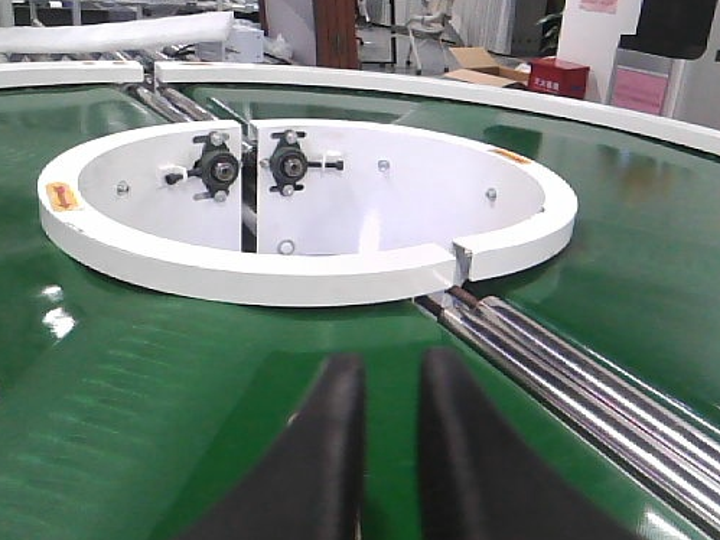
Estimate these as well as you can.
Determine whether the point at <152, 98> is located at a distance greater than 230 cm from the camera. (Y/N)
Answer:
N
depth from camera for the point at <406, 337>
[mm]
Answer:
607
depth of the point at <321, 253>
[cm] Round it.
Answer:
118
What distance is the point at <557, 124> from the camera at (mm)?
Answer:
1440
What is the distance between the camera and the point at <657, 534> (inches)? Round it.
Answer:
17
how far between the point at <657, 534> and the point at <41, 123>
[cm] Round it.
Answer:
105
